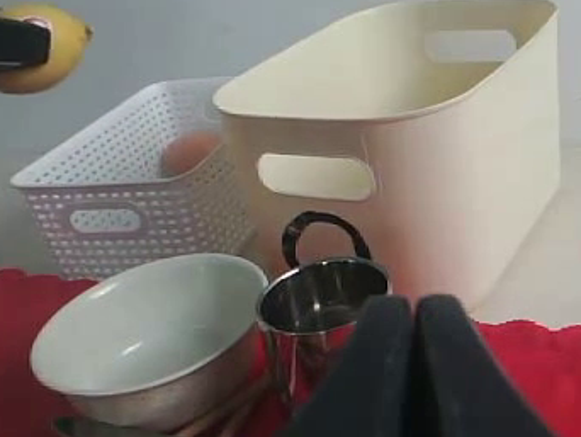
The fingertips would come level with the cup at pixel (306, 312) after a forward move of 23.2 centimetres.
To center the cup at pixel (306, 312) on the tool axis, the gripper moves 4.4 centimetres to the left and 15.0 centimetres down.
